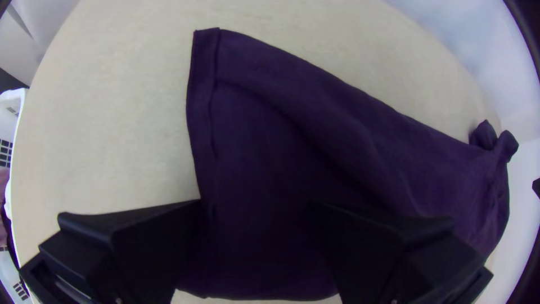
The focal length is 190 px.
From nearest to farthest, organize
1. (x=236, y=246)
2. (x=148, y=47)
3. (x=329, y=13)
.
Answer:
(x=236, y=246)
(x=148, y=47)
(x=329, y=13)

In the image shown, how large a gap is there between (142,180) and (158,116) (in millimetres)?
43

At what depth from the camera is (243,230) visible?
9.6 cm

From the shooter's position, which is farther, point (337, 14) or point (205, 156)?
point (337, 14)

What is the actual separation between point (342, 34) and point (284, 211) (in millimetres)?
155

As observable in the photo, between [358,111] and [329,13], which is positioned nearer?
[358,111]

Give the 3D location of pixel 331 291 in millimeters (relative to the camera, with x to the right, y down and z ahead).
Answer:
(49, 90, 98)

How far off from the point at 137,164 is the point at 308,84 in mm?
117

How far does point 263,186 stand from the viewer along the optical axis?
0.099m

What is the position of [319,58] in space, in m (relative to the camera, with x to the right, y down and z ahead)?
(0.048, -0.074, 0.129)

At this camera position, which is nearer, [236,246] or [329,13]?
[236,246]

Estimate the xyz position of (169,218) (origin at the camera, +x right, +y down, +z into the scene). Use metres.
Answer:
(-0.034, 0.024, 0.067)

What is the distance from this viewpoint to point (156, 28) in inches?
4.69

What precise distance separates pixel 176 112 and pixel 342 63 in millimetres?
129

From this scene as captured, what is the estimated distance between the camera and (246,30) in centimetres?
12.6

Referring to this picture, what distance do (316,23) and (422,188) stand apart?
6.45 inches

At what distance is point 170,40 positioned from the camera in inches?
4.69

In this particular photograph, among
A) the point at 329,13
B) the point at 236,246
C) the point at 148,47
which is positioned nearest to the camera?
the point at 236,246

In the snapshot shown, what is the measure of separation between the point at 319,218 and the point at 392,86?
0.455ft

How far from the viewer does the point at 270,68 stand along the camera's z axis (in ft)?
0.343

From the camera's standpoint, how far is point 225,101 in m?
0.101

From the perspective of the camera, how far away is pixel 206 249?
0.094 metres

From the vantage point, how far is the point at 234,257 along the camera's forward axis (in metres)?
0.095
